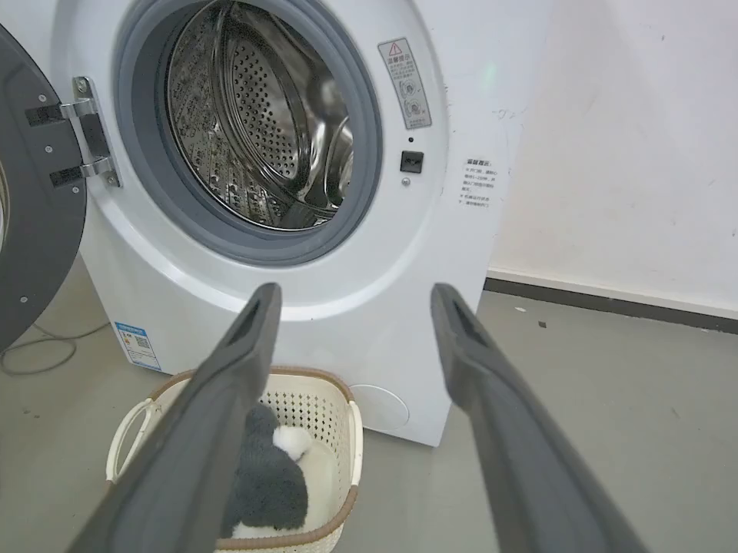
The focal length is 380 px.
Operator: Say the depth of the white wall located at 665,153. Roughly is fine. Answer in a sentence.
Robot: The estimated depth of the white wall located at 665,153 from the camera is 0.76 m.
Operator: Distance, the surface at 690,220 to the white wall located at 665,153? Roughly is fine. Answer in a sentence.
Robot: The distance of the surface at 690,220 from the white wall located at 665,153 is about 0.17 m.
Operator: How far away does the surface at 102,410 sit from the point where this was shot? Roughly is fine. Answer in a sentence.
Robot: The distance between the camera and the surface at 102,410 comes out to 0.67 m.
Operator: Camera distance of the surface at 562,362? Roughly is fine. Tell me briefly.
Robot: The depth of the surface at 562,362 is 0.84 m.
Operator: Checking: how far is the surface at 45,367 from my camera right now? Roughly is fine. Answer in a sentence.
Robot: The picture puts the surface at 45,367 at a depth of 0.75 m.
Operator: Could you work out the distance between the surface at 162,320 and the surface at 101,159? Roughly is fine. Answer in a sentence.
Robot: As the crow flies, the surface at 162,320 to the surface at 101,159 is 0.27 m.
